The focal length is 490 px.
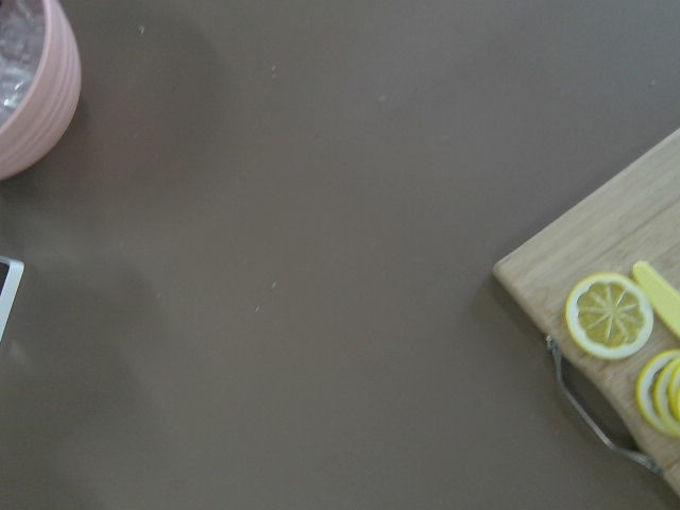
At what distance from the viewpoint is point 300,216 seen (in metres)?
0.385

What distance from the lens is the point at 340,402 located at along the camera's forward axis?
1.187 feet

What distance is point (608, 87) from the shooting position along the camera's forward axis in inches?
14.99

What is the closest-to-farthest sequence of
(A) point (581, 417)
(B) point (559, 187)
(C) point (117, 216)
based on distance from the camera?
(A) point (581, 417)
(B) point (559, 187)
(C) point (117, 216)

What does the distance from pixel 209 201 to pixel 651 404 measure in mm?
347

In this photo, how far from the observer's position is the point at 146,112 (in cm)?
40.9

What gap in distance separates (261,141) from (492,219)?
0.625ft

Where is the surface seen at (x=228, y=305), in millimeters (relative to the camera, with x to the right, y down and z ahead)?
(-86, 37, 379)

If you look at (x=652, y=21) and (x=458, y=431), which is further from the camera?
(x=652, y=21)

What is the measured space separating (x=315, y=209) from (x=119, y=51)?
0.723ft

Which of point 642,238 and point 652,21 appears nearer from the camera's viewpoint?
point 642,238

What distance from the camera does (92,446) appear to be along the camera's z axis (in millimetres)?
372

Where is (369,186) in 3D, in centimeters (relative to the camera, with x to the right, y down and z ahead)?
(2.2, -5.6, 38.4)

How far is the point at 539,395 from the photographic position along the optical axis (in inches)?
13.82

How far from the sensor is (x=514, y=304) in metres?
0.362

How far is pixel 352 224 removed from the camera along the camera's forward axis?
0.381 meters

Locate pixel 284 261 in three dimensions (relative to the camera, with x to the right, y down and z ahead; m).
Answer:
(-0.043, 0.003, 0.381)

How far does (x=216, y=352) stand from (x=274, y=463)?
3.63 inches

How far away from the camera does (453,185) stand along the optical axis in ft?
1.244

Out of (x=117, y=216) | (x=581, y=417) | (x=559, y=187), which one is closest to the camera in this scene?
(x=581, y=417)

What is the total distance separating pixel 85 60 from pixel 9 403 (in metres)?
0.288

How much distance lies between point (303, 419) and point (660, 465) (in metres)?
0.243

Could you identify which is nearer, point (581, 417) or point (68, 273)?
point (581, 417)
